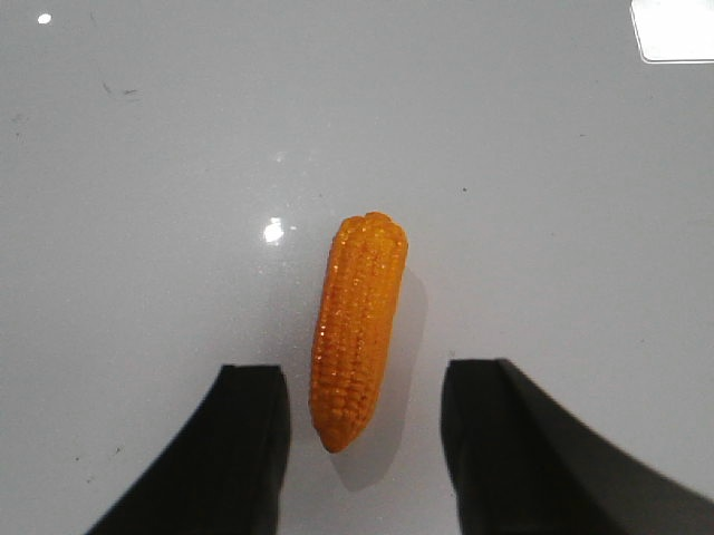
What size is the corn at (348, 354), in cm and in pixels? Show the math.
Actual size ≈ 13.7 cm
Endpoints: (330, 451), (376, 212)
Apparent size = √((376 − 330)² + (451 − 212)²) = 243 px
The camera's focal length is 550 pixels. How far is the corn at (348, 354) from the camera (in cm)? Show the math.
Depth = focal length × actual size / apparent size = 550 × 13.7 / 243 = 31.0 cm
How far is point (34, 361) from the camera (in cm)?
34.2
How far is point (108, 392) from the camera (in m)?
0.330
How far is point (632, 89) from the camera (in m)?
0.405
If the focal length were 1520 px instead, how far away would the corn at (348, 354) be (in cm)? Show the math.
Depth = focal length × actual size / apparent size = 1520 × 13.7 / 243 = 85.7 cm
